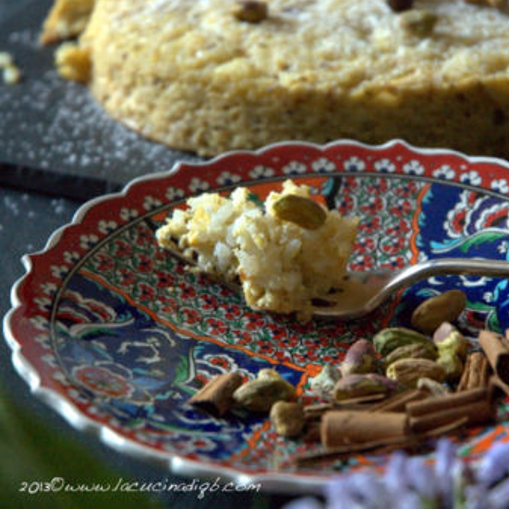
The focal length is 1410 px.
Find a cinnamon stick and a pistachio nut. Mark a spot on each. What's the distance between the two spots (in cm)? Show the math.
Cinnamon stick: pixel (381, 443), depth ≈ 34.5 cm
Pistachio nut: pixel (414, 372), depth ≈ 37.9 cm
Difference in the image plane ≈ 1.7 cm
Depth difference = 37.9 − 34.5 = 3.4 cm
Total distance = √(difference in the image plane² + depth difference²) = √(1.7² + 3.4²) = 3.8 cm
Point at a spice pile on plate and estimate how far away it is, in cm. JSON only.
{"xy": [388, 387], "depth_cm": 37.0}
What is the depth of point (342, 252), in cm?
41.6
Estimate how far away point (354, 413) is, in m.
0.354
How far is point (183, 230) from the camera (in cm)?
42.8
